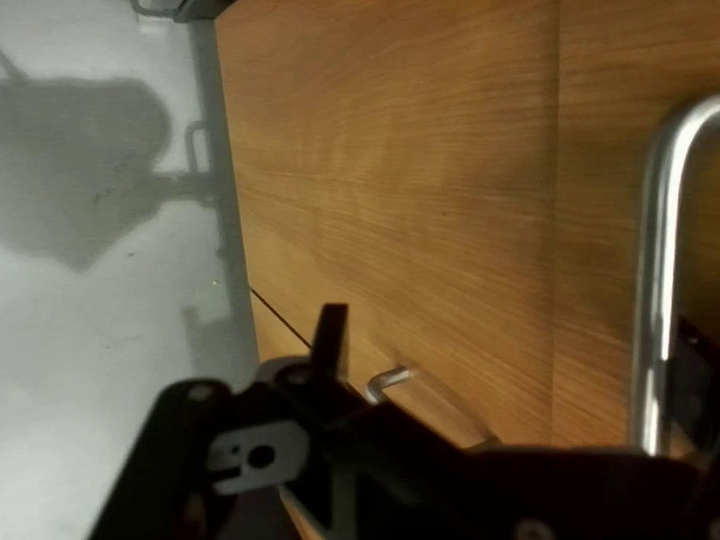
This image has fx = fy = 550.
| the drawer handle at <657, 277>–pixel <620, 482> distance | 70 millimeters. |
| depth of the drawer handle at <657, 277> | 138 millimeters. |
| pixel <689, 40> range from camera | 151 millimeters. |
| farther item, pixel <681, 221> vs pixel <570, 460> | Pixel <681, 221>. |
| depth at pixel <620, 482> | 86 millimeters. |
